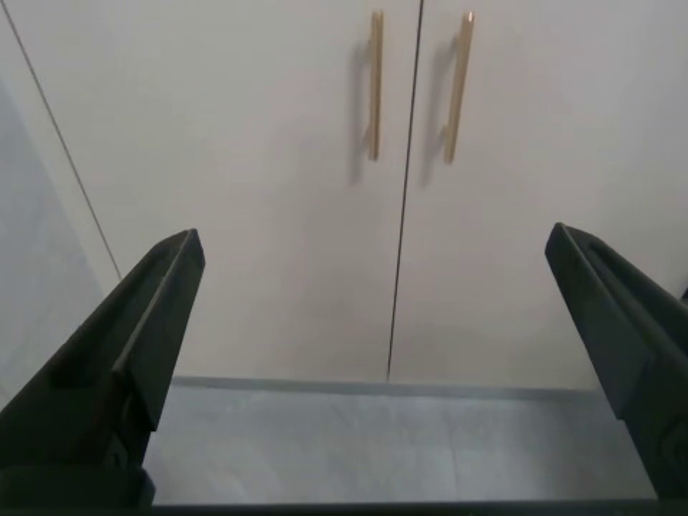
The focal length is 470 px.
Operator: Of the two, the point at (x=496, y=493) and the point at (x=657, y=181), which is closest to the camera? Return JSON.
Robot: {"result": "point at (x=657, y=181)"}
Operator: Need depth of the point at (x=284, y=483) from the camera. In inches, please. Return JSON.
Robot: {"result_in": 31.5}
Operator: When you look at this photo, can you tell me which of the two, the point at (x=298, y=472) or the point at (x=394, y=293), is positioned farther away from the camera that took it? Return JSON.
Robot: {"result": "point at (x=298, y=472)"}
Operator: If I'm looking through this camera, how far away is the point at (x=116, y=52) in inches? Return JSON.
Robot: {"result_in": 18.5}
